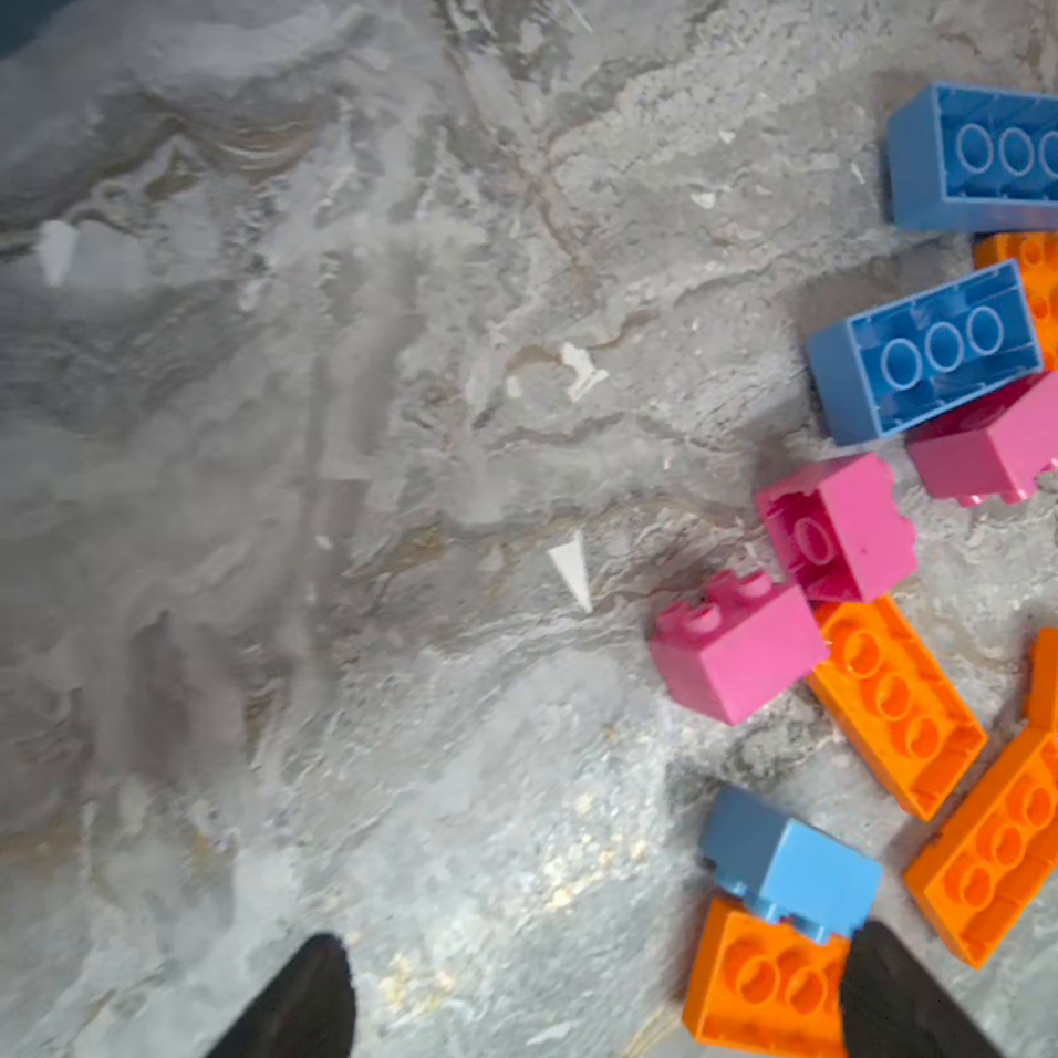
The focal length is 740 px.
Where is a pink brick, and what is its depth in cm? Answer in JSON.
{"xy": [833, 521], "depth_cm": 18.7}
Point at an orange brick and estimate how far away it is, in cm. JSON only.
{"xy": [1018, 821], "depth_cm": 23.4}
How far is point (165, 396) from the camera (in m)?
0.165
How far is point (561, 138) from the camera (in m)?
0.196
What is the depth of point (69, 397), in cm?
15.9
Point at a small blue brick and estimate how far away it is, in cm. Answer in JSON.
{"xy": [797, 877], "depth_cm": 18.1}
